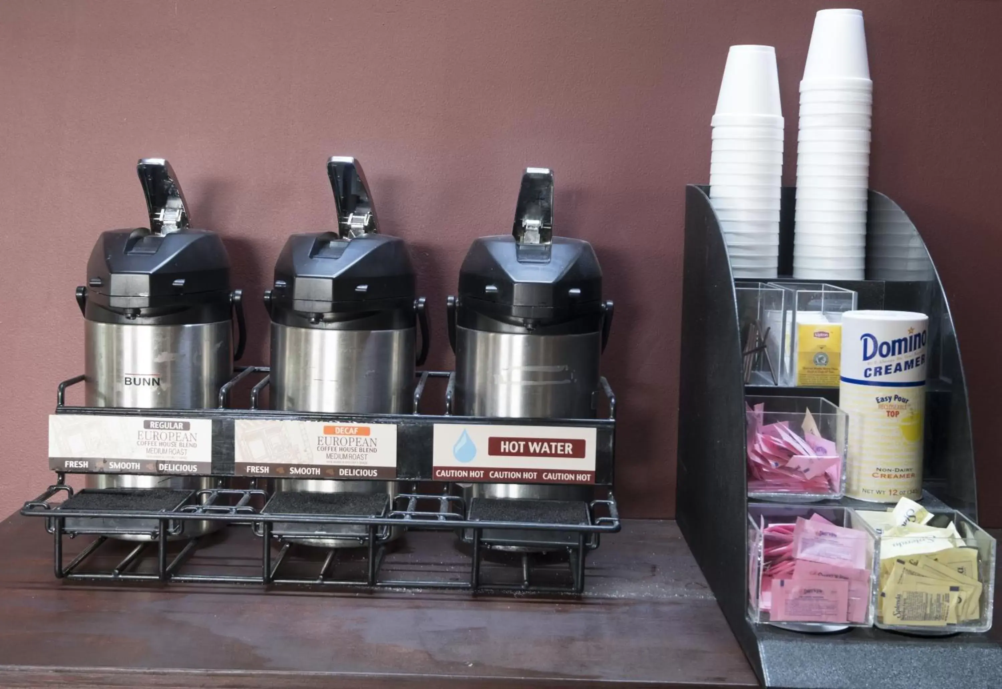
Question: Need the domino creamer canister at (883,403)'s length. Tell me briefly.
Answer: The estimated length of the domino creamer canister at (883,403) is 0.2 m.

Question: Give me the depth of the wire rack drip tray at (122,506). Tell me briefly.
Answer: The wire rack drip tray at (122,506) has a depth from the camera of 1.5 m.

